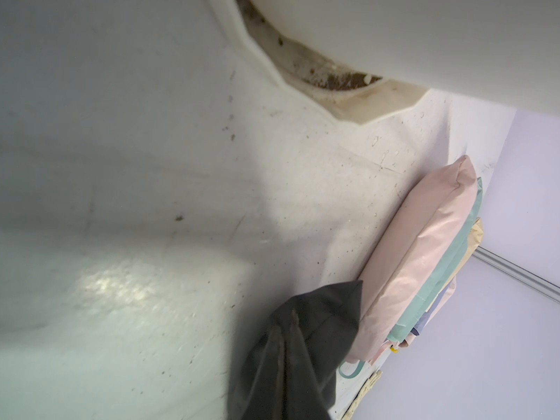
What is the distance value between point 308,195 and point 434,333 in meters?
0.882

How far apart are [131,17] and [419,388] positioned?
3.225ft

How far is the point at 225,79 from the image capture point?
0.069 m

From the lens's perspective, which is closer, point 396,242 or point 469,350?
point 396,242

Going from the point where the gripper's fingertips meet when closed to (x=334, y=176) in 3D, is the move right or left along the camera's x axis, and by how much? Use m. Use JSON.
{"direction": "right", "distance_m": 0.025}

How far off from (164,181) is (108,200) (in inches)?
0.57

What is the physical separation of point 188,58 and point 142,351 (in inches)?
3.92

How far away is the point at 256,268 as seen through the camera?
0.384 feet

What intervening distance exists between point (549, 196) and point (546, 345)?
0.468 m

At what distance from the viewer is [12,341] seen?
0.066 m

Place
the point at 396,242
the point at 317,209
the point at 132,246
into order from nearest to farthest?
the point at 132,246, the point at 317,209, the point at 396,242

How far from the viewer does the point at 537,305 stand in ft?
2.182

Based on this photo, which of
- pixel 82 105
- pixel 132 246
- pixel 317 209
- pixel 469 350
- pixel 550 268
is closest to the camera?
pixel 82 105

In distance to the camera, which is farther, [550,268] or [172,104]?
[550,268]

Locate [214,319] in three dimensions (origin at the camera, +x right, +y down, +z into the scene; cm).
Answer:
(-3.1, 4.9, 11.4)

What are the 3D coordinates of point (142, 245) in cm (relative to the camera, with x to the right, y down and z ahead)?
(-4.3, 1.0, 7.6)

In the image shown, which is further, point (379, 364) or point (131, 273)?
point (379, 364)

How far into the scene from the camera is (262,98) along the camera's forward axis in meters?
0.079

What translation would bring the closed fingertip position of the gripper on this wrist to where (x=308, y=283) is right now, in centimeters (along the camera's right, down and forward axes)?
(1.5, -0.3, 6.3)

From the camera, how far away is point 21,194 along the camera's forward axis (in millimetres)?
54

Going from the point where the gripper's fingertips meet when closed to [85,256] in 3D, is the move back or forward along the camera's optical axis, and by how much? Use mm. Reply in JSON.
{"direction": "back", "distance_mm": 28}

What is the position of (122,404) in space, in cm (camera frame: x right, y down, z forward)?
(-6.5, 7.6, 10.2)

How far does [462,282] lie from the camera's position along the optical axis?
762mm

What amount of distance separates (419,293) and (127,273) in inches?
11.26

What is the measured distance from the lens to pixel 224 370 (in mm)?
141

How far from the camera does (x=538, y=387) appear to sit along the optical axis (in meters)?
0.610

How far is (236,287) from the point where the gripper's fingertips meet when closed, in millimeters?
34
